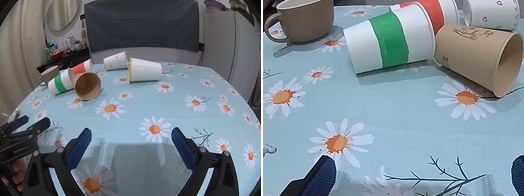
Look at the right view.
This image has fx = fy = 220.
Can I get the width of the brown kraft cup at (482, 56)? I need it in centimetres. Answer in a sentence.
To fit around the brown kraft cup at (482, 56), the fingers should spread 5.8 cm.
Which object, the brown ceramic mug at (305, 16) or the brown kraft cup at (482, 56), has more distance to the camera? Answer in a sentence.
For the brown ceramic mug at (305, 16) versus the brown kraft cup at (482, 56), the deeper object is the brown ceramic mug.
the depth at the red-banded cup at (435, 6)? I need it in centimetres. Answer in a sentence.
The red-banded cup at (435, 6) lies at roughly 29.3 cm from the camera.
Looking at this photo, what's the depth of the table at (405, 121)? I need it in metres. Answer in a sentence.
The depth of the table at (405, 121) is 0.196 m.
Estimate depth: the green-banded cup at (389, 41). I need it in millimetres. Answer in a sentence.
The z-distance from the camera to the green-banded cup at (389, 41) is 223 mm.
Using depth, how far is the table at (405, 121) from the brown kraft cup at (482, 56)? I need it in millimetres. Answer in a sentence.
The table at (405, 121) and the brown kraft cup at (482, 56) are 93 mm apart.
